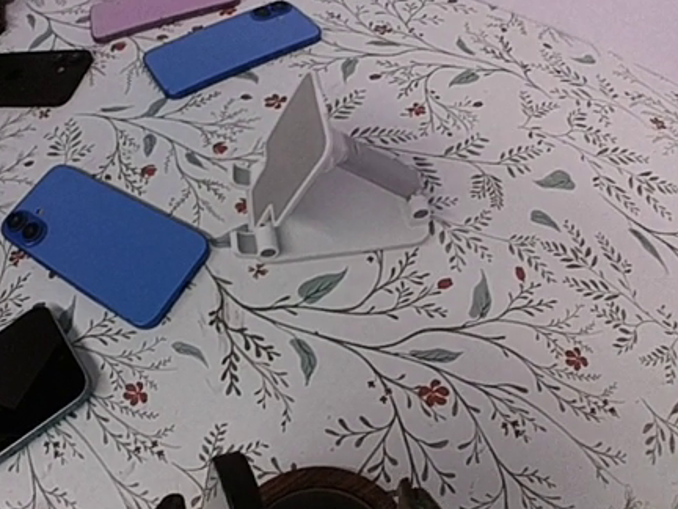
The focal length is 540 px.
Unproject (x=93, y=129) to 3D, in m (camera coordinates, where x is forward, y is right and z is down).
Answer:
(0.377, -0.190, -0.097)

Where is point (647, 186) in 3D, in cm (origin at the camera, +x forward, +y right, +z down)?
(36.6, 23.9, -5.1)

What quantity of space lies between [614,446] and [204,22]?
46.6 centimetres

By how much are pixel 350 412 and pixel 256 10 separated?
0.360 m

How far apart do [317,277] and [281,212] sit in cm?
5.3

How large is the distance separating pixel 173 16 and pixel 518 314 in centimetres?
39.0

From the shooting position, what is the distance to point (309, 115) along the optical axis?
0.265 meters

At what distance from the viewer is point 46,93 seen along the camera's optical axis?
39.1cm

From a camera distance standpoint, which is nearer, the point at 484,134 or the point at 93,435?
the point at 93,435

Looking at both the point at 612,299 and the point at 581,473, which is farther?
the point at 612,299

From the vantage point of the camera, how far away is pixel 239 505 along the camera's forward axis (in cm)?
10.7

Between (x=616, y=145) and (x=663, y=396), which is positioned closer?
(x=663, y=396)

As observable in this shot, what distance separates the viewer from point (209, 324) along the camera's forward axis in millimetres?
298

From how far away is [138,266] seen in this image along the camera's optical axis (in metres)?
0.308

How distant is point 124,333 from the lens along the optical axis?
29.2 centimetres

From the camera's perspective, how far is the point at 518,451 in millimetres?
265

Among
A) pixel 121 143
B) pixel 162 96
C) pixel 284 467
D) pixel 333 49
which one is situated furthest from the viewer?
pixel 333 49

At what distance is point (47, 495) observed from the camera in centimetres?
23.8

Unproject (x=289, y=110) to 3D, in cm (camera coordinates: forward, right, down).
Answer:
(28.9, -2.7, -8.0)

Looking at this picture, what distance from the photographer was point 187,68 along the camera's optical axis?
1.326ft

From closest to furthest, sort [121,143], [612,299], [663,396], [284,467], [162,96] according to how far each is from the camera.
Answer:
1. [284,467]
2. [663,396]
3. [612,299]
4. [121,143]
5. [162,96]

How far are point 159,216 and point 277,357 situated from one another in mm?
121

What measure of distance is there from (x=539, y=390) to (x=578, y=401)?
2.6cm
